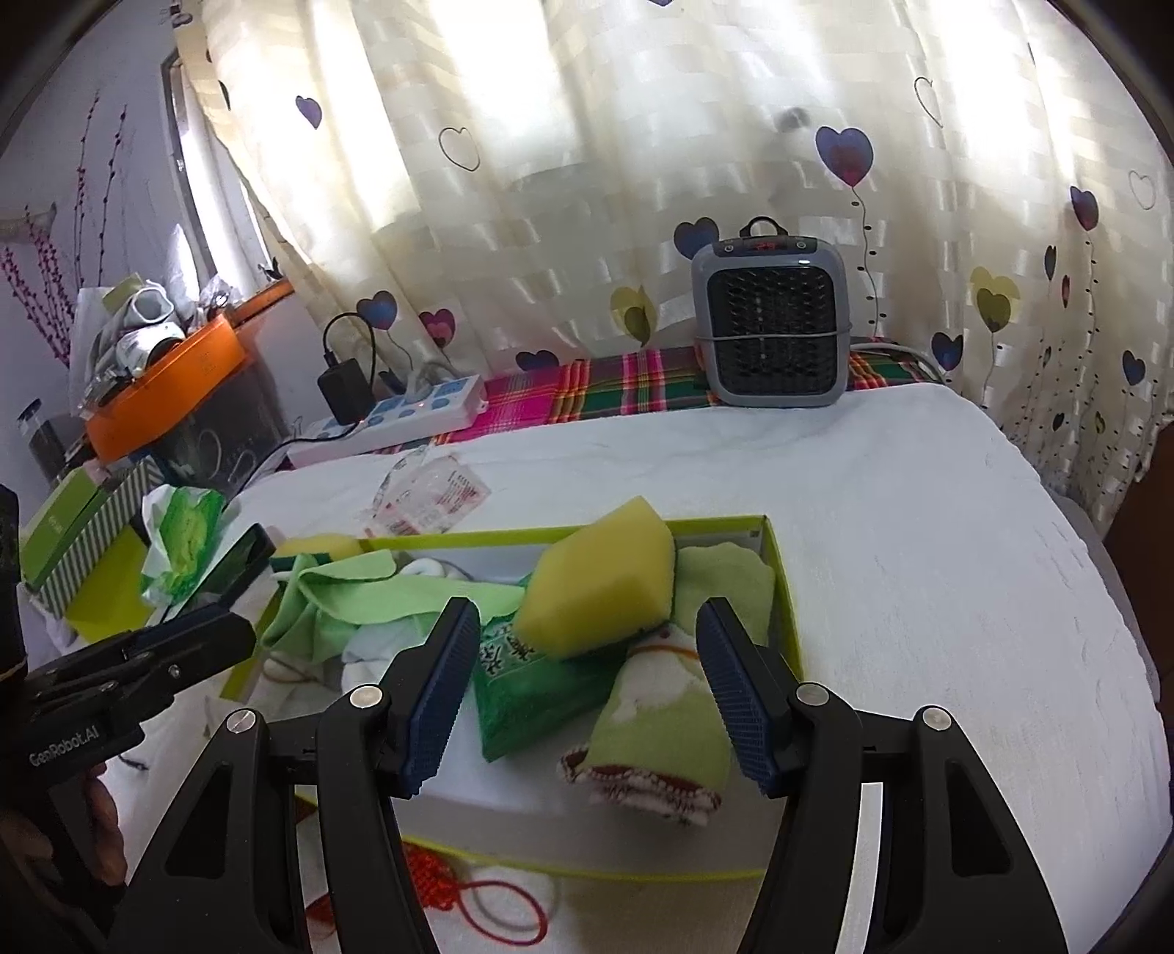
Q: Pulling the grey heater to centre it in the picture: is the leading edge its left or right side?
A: left
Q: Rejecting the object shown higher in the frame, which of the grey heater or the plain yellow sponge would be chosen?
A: the plain yellow sponge
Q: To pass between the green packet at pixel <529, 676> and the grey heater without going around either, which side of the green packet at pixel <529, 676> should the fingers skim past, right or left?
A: right
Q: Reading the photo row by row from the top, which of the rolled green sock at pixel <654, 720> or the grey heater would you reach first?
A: the grey heater
